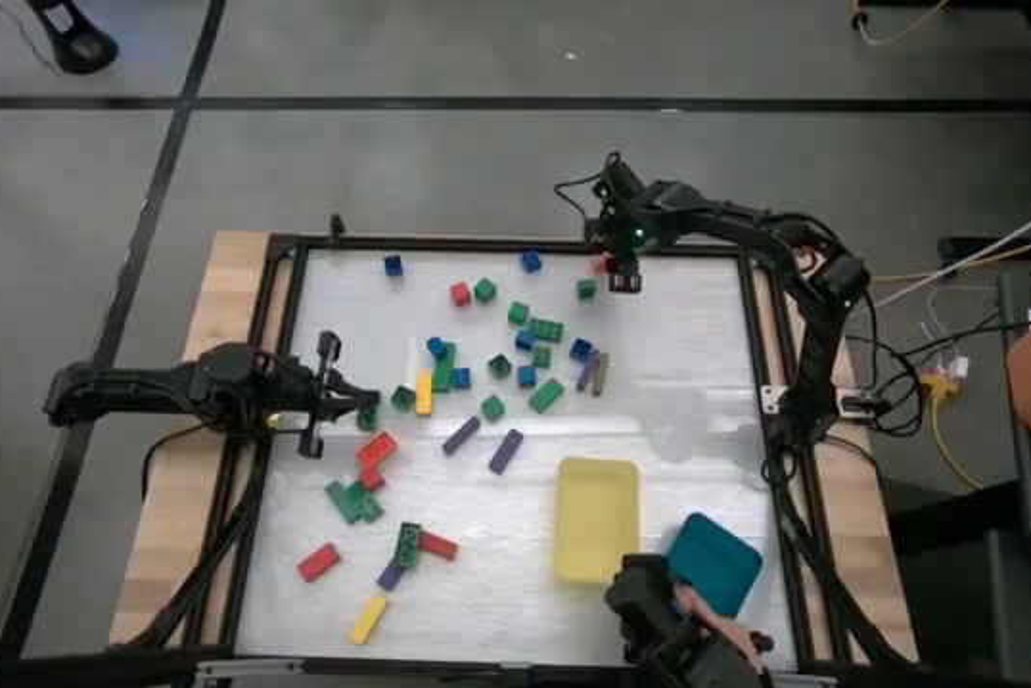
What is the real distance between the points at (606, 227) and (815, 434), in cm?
46.5
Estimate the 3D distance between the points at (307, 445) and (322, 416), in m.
0.04
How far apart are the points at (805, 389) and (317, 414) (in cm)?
70.8
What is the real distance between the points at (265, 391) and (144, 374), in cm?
18.3
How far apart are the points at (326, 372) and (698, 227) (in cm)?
56.7
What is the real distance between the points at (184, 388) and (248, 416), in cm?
10.2
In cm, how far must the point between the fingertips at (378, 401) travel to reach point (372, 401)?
1.0
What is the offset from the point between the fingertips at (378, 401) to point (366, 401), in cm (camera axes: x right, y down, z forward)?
-1.5, -0.1, -0.8
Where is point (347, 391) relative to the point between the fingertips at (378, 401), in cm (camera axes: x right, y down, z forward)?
-4.2, -1.5, -1.0
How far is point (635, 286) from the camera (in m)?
1.03
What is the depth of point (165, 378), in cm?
87.4
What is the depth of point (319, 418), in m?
0.87
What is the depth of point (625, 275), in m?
1.03
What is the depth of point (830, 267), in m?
0.74
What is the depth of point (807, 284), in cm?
72.9
